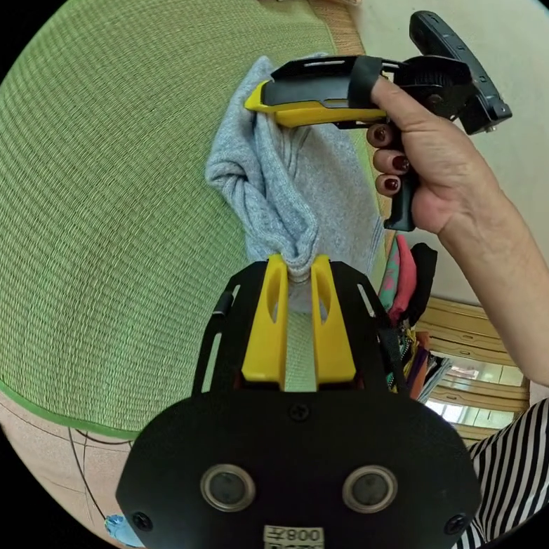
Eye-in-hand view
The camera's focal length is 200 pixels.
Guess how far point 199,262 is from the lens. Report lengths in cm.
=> 14.7
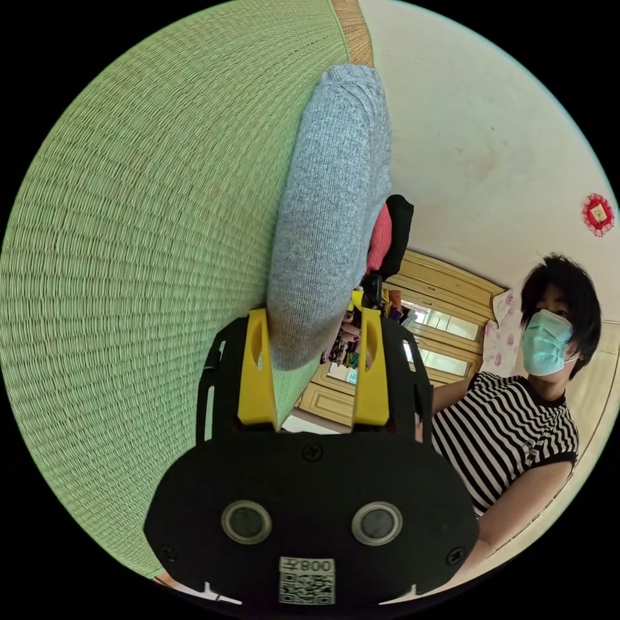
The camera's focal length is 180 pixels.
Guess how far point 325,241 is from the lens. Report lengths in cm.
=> 11.0
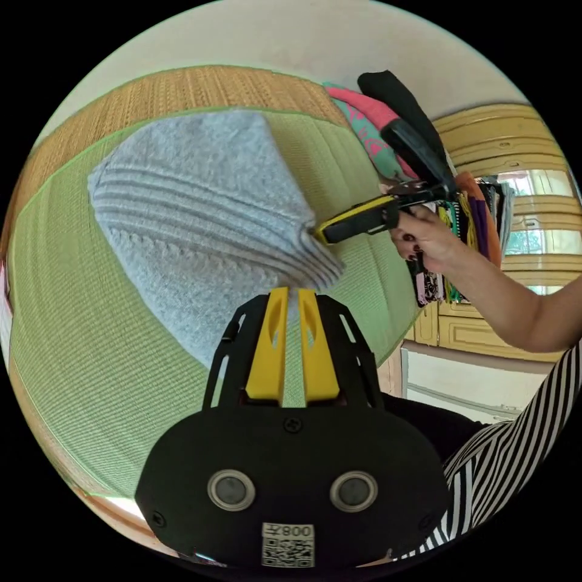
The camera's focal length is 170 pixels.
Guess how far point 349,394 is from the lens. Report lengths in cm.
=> 6.1
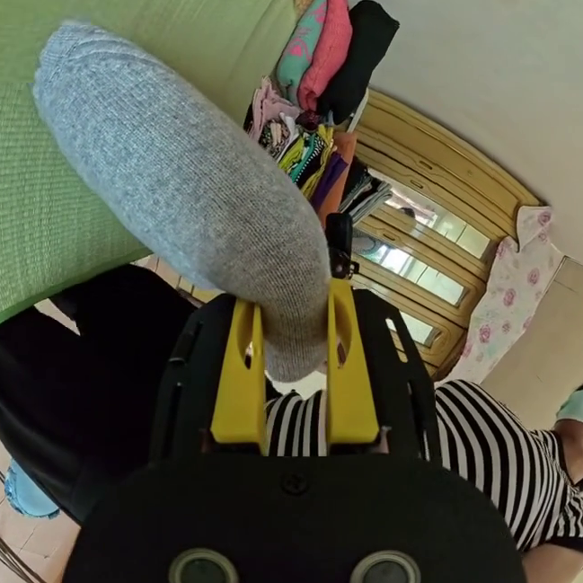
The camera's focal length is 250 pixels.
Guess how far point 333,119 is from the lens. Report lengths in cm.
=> 60.4
